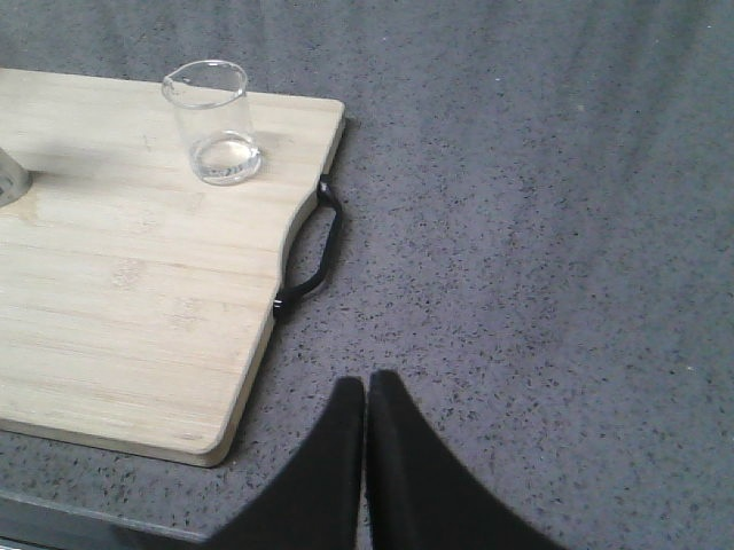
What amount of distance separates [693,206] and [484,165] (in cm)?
13.8

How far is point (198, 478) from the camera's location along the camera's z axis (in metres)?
0.253

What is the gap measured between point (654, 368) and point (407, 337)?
0.127 m

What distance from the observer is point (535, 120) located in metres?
0.439

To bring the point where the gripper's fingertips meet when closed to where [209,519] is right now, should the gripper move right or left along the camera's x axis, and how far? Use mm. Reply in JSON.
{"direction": "left", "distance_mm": 70}

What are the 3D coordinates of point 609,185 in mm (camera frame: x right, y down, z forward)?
(163, -54, 387)

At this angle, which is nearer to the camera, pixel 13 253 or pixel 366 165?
pixel 13 253

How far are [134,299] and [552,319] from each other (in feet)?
0.743

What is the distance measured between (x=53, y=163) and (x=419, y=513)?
390 mm

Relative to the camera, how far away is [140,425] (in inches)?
9.97

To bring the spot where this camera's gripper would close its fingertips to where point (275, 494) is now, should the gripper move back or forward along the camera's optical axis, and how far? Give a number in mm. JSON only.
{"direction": "back", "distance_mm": 44}

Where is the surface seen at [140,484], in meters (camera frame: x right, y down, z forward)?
(-0.102, 0.098, 0.251)

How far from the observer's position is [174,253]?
0.322 metres

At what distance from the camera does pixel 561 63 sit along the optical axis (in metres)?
0.496

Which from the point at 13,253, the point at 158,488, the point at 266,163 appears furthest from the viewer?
the point at 266,163

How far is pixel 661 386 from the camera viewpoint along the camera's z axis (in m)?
0.284

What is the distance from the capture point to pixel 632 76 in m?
0.481

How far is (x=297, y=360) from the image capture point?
0.294 metres

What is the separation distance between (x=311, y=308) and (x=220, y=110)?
0.126 meters

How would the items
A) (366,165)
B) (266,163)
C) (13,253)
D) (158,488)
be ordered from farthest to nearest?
(366,165)
(266,163)
(13,253)
(158,488)

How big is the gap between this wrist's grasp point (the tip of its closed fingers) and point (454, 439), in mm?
161

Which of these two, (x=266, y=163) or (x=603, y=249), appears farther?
(x=266, y=163)

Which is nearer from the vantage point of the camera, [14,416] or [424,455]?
[424,455]

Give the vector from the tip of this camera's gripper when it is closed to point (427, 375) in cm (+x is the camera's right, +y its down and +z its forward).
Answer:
(2.8, 2.6, 17.1)

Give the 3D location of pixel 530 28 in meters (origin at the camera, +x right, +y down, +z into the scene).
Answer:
(0.151, -0.224, 0.538)

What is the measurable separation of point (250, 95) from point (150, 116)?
0.243 feet

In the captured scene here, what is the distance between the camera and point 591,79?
1.565ft
